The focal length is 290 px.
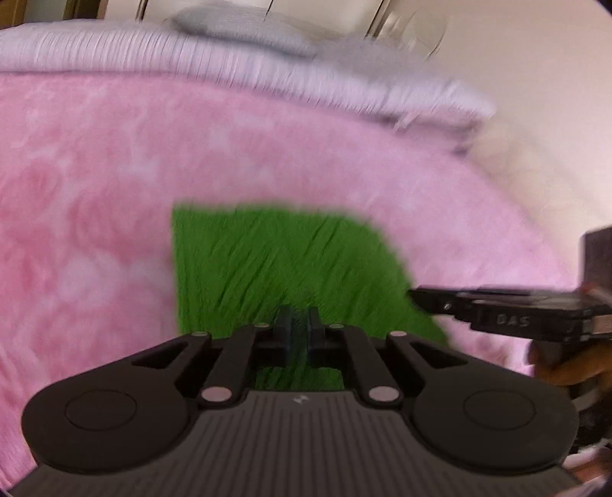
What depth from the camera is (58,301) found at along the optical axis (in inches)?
5.91

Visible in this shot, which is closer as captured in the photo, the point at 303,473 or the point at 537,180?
the point at 303,473

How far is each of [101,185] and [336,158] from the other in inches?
16.24

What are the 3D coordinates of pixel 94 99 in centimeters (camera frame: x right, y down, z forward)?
(-41.3, -29.0, 40.2)

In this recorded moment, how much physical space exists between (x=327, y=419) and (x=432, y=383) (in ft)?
0.095

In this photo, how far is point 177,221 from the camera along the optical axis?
0.637ft

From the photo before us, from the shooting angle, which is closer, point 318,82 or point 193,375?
point 193,375

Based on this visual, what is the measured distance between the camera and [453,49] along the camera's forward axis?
1236 millimetres

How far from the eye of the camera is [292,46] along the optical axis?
72.4cm

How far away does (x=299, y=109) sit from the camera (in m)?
0.692

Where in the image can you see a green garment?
(275, 260)

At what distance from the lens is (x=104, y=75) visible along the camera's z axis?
473 millimetres

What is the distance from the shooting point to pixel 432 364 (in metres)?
0.077

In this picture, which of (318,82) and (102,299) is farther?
(318,82)

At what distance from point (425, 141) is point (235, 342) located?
3.517 ft

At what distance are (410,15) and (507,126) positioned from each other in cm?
132.5

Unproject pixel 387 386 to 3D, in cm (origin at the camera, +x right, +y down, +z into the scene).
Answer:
(2.2, 3.5, 6.2)

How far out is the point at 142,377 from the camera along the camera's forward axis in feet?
0.198
